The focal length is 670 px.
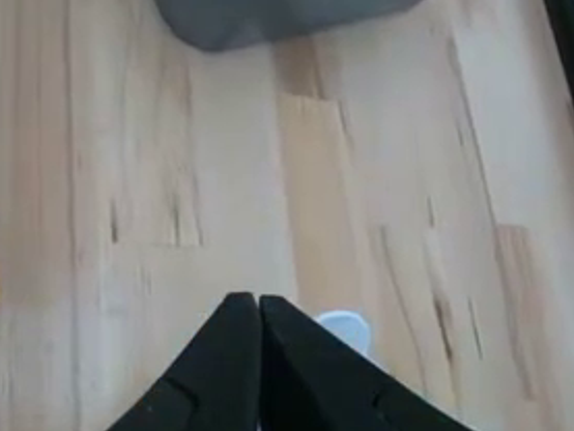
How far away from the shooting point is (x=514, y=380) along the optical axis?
346mm

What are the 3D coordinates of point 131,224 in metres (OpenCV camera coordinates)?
(-0.061, 0.004, 0.258)

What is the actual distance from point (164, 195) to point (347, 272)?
9.2cm

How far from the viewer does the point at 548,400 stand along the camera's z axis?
0.35 metres

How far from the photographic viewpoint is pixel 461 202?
0.37 metres

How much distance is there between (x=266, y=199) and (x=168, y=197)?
1.84 inches

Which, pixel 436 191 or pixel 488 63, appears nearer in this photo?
pixel 436 191

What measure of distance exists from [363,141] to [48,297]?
0.18 m

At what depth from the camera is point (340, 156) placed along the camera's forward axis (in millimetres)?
330

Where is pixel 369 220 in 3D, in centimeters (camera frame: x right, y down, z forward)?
(3.8, 0.2, 32.8)

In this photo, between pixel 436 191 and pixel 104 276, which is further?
pixel 436 191

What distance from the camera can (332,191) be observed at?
1.051ft

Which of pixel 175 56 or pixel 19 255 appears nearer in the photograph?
pixel 19 255

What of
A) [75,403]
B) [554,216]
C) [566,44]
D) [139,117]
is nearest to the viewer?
[75,403]

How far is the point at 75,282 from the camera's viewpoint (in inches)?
9.40

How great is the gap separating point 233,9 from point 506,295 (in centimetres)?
20.2

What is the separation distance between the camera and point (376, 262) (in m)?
0.32

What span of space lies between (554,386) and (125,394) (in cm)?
22.7

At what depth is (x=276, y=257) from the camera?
0.29 m

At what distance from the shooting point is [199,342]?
0.275 ft

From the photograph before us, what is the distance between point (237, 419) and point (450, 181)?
0.32 metres

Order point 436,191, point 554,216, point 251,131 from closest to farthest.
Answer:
1. point 251,131
2. point 436,191
3. point 554,216

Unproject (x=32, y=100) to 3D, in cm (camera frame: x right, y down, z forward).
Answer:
(-9.9, -4.5, 25.1)
